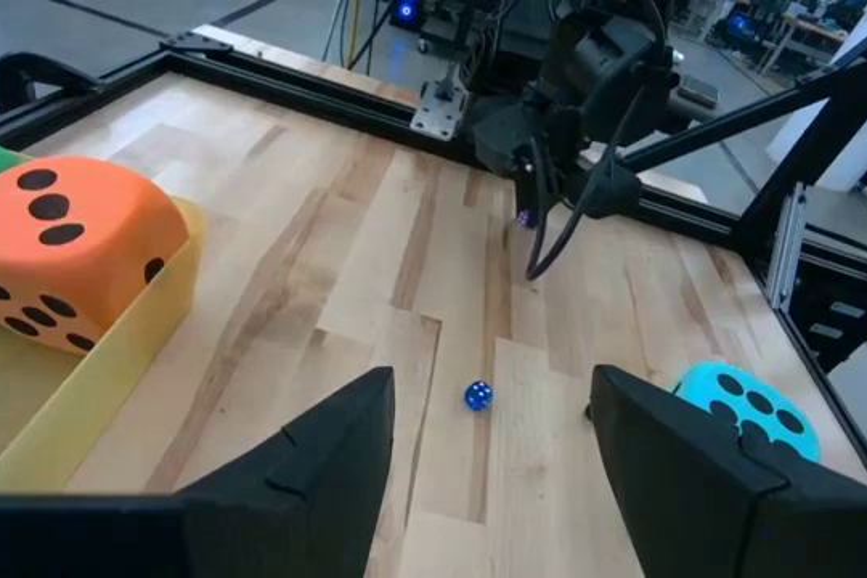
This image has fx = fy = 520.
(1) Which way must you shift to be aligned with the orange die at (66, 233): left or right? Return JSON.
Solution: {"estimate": "left"}
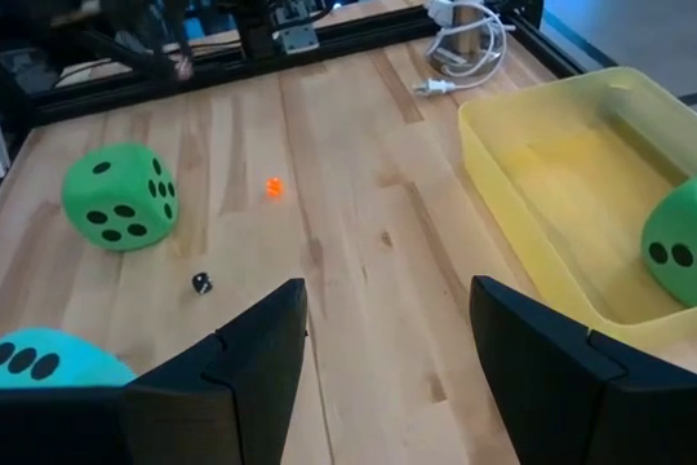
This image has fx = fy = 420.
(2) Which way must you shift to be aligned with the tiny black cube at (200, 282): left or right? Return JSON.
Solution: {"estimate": "left"}
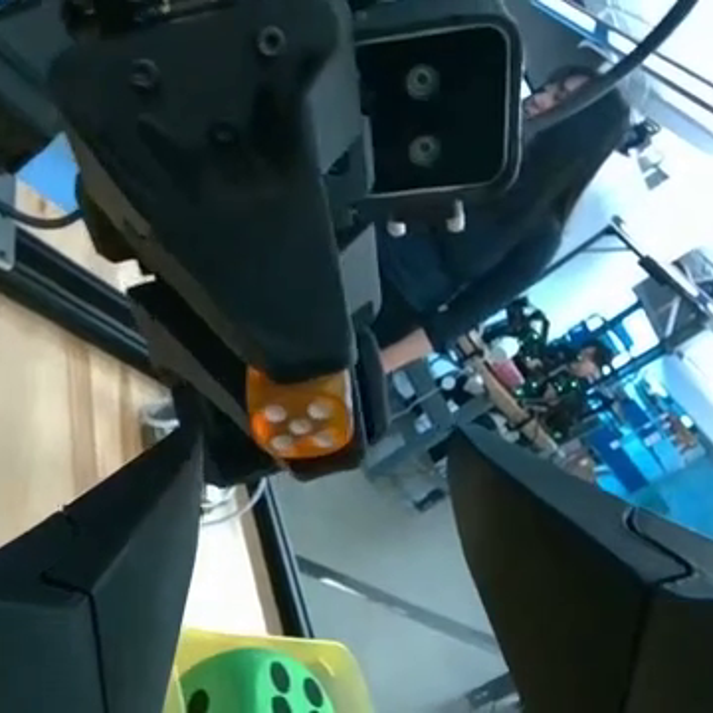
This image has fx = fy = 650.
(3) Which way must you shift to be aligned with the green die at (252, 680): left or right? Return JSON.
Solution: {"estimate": "left"}
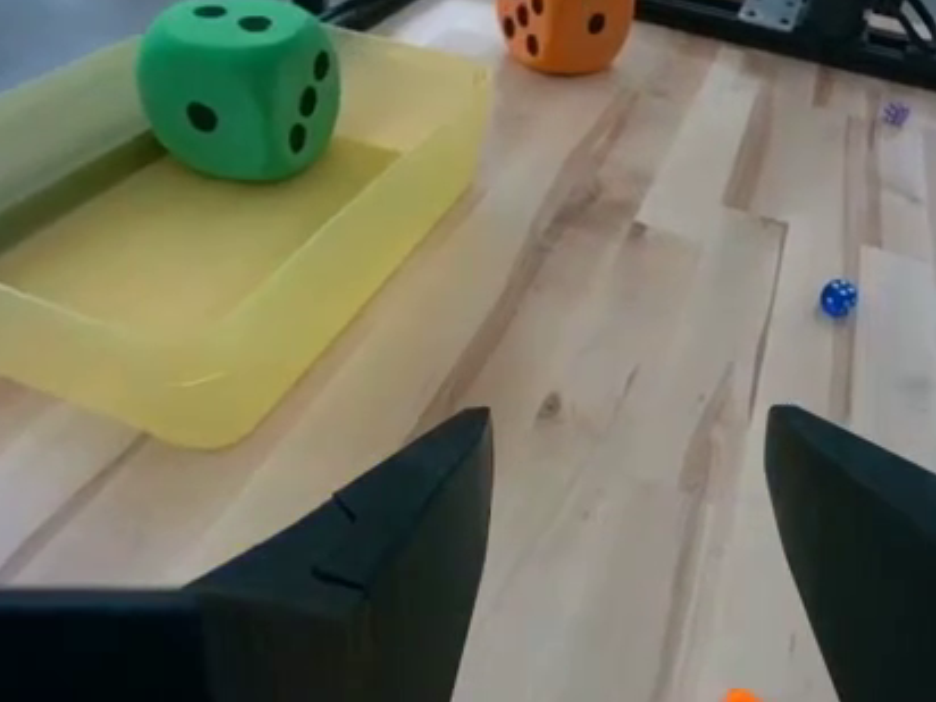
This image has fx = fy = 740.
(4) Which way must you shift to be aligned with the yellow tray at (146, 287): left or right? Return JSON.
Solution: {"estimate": "left"}
